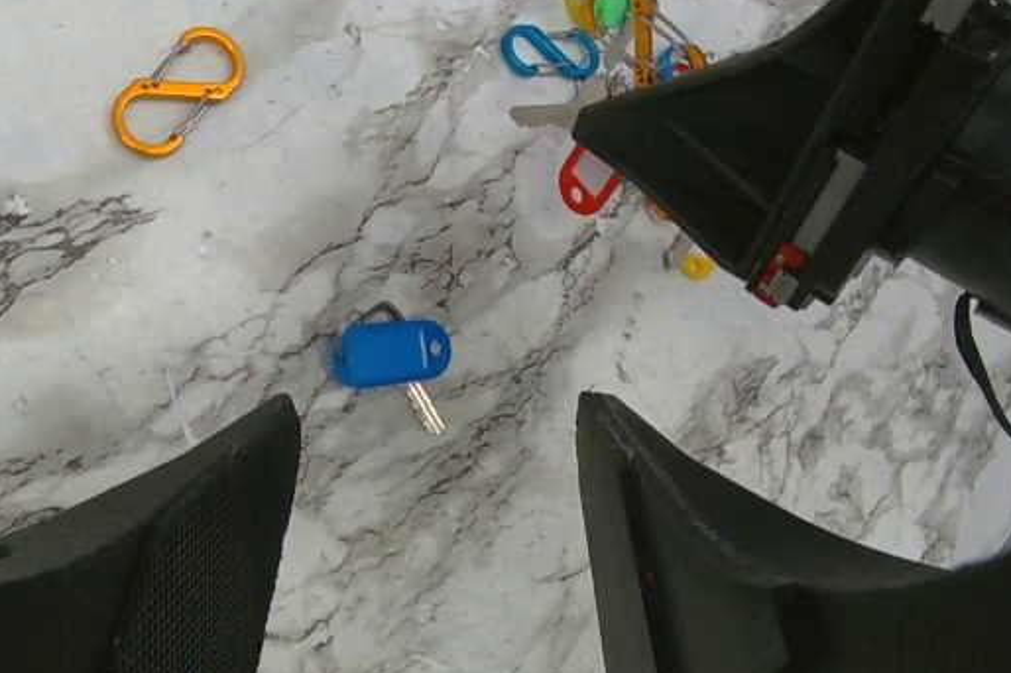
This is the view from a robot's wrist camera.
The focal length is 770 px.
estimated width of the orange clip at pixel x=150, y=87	2 centimeters.
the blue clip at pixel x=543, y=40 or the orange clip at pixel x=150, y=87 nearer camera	The orange clip.
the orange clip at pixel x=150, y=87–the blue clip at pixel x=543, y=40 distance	17 centimeters.
